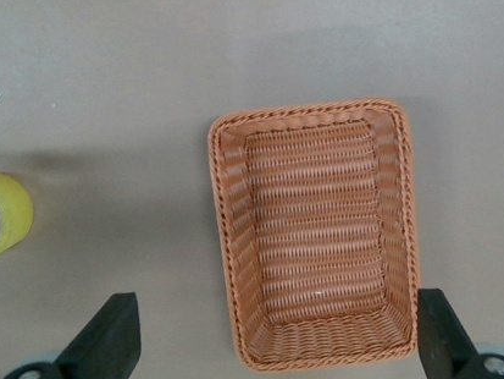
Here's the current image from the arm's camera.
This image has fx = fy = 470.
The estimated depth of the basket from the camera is 627 mm.
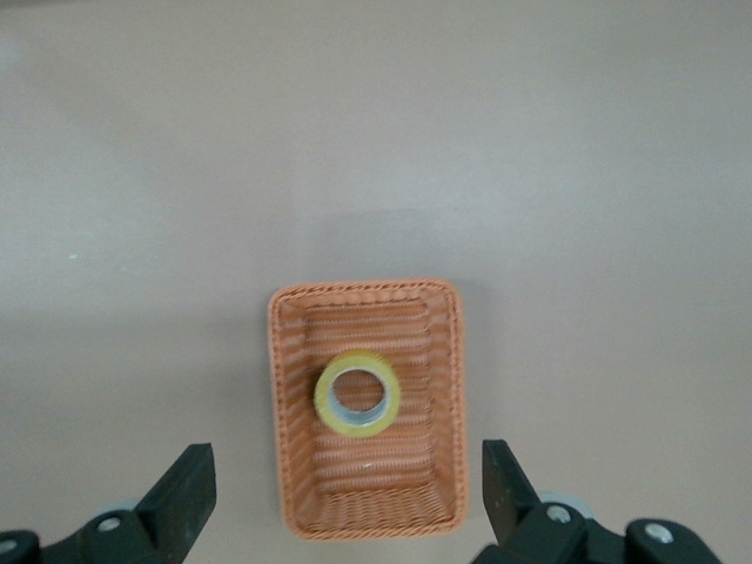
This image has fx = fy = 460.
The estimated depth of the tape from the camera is 607 mm.
